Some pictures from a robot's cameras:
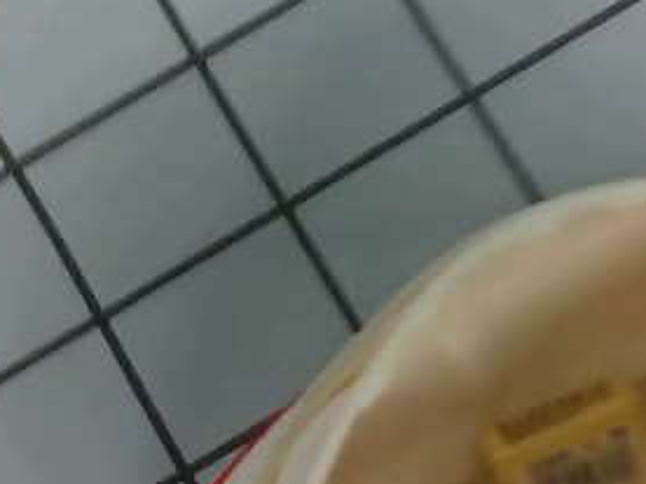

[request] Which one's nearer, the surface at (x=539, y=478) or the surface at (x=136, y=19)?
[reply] surface at (x=539, y=478)
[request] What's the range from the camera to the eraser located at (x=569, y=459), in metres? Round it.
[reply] 0.29
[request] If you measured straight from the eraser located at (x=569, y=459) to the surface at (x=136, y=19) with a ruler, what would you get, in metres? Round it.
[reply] 0.15
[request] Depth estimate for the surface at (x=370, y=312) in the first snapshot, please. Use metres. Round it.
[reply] 0.32
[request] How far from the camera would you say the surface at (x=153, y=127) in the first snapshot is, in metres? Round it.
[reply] 0.34
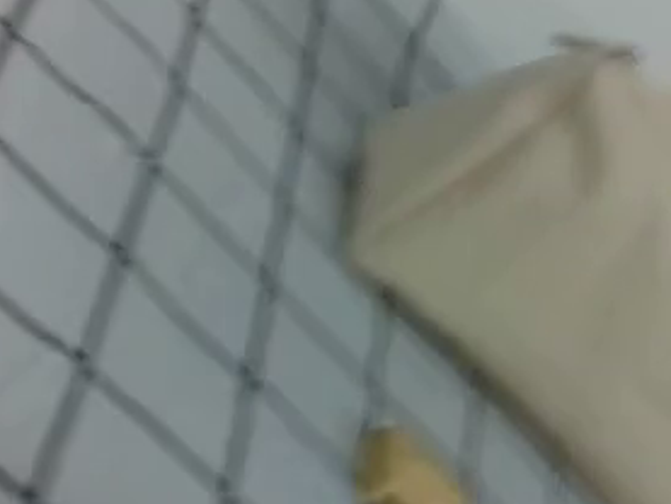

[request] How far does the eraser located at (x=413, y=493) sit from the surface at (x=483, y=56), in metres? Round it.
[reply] 0.28
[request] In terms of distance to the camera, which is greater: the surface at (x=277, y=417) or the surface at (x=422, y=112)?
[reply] surface at (x=422, y=112)
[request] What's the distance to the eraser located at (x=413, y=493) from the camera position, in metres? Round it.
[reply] 0.41
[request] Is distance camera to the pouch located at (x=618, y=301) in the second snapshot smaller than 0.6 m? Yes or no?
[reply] Yes
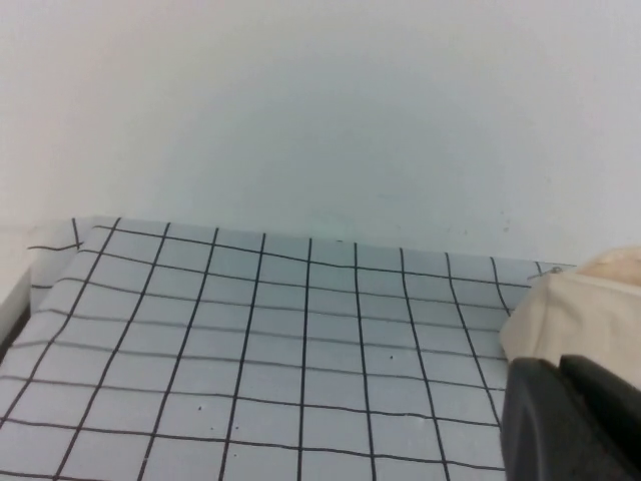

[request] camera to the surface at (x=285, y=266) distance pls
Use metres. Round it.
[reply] 0.61
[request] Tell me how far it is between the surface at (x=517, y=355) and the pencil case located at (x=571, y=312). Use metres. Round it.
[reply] 0.06
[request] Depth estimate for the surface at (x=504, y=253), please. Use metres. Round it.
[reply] 0.66
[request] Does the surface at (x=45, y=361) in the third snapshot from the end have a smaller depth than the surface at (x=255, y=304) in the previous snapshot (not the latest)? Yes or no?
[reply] Yes
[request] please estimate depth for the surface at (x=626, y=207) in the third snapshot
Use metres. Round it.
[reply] 0.63
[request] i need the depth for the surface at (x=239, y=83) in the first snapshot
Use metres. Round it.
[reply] 0.34
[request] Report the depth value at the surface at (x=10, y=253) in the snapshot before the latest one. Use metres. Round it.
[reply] 0.33
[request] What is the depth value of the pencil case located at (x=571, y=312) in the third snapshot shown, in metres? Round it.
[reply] 0.45
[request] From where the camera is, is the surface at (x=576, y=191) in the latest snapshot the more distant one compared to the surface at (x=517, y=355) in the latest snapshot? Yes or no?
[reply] Yes
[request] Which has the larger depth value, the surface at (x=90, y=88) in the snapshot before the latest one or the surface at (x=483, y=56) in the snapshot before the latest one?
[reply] surface at (x=483, y=56) in the snapshot before the latest one
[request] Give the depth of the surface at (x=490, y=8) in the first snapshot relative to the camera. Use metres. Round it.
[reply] 0.34
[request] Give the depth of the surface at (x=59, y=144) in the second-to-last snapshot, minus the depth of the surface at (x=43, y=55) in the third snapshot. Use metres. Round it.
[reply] -0.17
